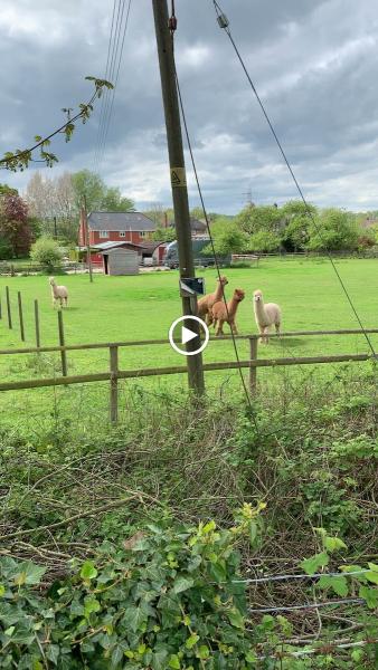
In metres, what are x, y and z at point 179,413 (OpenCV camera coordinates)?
(-0.08, 0.63, 4.15)

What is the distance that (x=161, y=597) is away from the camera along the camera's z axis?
1.54 m

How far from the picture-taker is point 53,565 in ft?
6.66

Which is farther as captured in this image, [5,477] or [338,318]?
[338,318]

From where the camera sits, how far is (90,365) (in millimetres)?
10344

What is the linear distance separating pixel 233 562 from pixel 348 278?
32453mm

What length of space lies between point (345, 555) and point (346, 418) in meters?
1.25

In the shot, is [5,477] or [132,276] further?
[132,276]

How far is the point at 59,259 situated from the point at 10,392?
1704 inches

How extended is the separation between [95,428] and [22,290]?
2972cm

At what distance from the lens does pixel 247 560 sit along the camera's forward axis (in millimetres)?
2566

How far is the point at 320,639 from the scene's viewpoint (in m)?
2.04

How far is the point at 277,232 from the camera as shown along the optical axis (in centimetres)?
7194

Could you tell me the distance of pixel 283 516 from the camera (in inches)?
117

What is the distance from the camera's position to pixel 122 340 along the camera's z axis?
1417 centimetres

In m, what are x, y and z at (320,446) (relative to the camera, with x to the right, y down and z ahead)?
(0.85, 0.72, 3.36)

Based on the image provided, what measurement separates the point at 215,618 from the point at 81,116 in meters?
2.13

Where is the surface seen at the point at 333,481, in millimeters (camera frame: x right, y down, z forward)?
(876, 889, 3145)

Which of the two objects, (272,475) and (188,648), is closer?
(188,648)

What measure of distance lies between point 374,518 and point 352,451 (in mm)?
391

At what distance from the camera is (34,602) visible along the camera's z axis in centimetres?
155

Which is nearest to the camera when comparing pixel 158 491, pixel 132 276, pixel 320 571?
pixel 320 571

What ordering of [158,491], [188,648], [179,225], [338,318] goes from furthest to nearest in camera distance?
[338,318], [179,225], [158,491], [188,648]
